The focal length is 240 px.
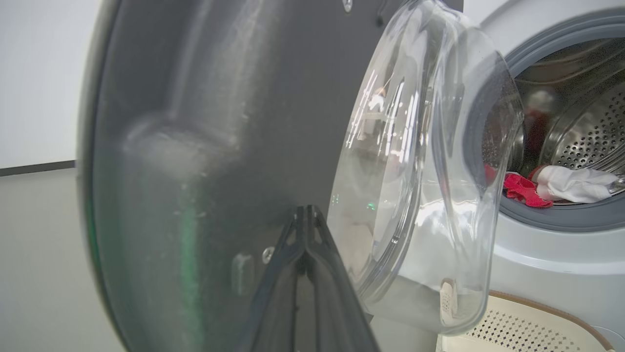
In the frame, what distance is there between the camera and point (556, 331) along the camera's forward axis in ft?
1.359

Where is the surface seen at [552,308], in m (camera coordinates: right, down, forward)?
(0.444, 0.252, 0.412)

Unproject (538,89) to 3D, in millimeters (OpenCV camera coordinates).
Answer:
(539, -197, 539)

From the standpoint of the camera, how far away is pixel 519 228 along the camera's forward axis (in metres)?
0.415

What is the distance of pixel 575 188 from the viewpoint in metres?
0.402

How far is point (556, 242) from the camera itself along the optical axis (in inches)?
15.41

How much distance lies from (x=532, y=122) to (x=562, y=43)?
0.360 m

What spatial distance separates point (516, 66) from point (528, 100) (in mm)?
338

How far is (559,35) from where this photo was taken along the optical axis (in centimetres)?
28.7

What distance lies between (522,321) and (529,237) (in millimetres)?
176

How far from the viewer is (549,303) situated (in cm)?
41.9

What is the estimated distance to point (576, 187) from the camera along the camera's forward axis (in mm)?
401

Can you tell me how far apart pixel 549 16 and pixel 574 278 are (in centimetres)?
42.2

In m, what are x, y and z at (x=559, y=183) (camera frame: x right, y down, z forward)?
(0.446, 0.020, 0.408)

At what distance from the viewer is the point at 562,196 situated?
0.412 metres

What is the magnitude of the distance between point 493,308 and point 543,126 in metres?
0.446

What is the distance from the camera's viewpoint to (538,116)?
0.559m
